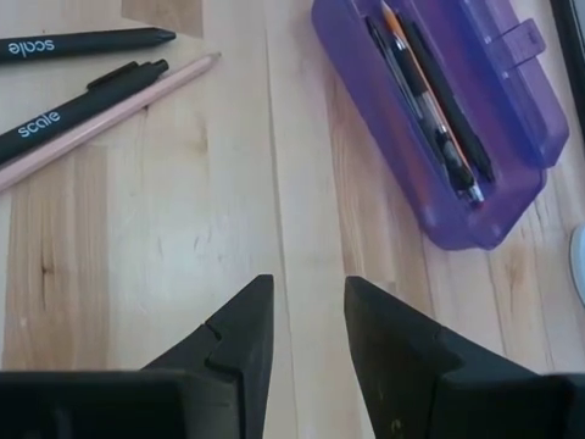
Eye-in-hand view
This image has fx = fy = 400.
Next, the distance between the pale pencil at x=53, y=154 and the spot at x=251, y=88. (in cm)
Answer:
12.1 cm.
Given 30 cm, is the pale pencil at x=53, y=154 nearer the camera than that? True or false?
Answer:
True.
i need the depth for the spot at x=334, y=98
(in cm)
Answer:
28.0 cm.
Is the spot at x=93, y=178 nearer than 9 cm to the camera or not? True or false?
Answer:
False.
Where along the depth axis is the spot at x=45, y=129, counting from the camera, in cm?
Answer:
16.6 cm.
